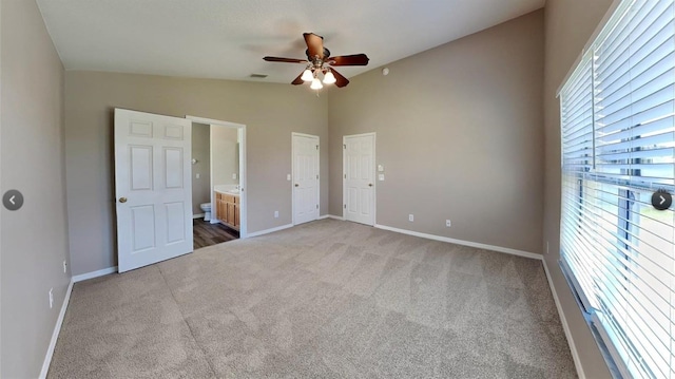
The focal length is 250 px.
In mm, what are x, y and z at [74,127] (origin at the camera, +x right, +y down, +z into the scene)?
(-2940, -695, 2789)

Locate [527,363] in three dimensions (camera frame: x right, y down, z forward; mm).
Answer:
(1237, 1131, 1622)

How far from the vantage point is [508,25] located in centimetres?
346

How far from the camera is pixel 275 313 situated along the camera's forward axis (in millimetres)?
2203

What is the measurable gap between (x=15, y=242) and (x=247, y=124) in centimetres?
339

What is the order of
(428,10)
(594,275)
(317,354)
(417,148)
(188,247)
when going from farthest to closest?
1. (417,148)
2. (188,247)
3. (428,10)
4. (317,354)
5. (594,275)

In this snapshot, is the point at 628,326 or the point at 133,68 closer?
the point at 628,326

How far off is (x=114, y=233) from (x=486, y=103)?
17.5ft

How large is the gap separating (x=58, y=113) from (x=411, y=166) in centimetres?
462

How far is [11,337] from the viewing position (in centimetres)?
121

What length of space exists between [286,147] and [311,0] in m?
2.97

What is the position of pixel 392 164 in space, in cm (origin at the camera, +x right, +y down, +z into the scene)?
(107, -49, 483)

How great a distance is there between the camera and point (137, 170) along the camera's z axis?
3.13 m

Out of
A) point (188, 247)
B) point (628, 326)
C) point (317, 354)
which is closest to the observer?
point (628, 326)

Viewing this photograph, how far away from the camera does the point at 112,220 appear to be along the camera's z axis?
3088mm

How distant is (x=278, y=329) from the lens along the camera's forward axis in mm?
1976

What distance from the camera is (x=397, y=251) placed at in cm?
374

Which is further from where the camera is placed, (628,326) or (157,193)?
(157,193)

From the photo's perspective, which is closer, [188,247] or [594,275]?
[594,275]

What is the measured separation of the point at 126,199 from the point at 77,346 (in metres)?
1.76

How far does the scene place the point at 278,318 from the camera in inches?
83.7

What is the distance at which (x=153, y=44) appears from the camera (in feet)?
8.30

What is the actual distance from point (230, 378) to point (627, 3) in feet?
8.72
